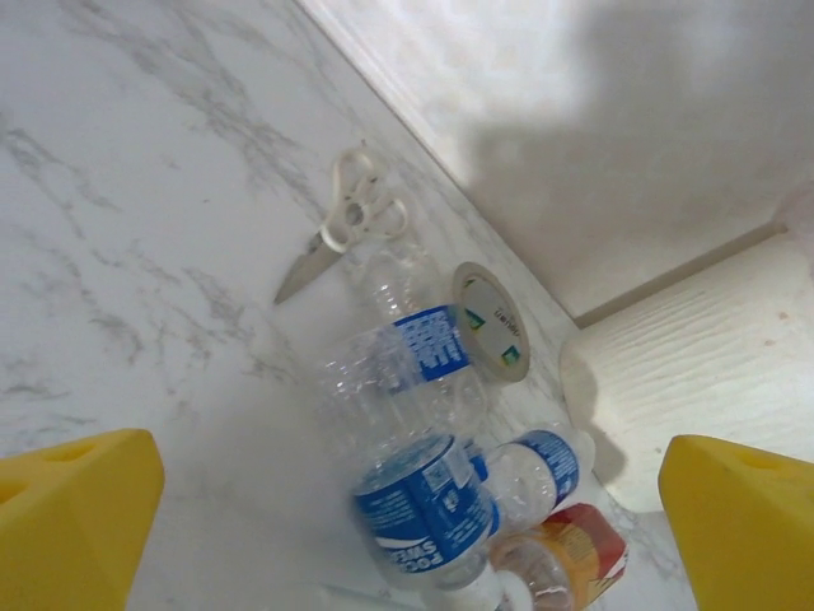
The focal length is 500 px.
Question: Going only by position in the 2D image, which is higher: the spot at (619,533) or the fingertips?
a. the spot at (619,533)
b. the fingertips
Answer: b

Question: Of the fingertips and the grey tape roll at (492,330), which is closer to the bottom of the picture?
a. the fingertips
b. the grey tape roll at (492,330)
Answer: a

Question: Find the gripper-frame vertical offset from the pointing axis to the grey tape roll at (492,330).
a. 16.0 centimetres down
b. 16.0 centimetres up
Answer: a

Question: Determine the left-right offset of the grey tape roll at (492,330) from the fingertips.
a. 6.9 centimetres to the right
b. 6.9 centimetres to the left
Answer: a

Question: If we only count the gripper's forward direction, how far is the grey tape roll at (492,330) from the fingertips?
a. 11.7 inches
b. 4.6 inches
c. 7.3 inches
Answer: a

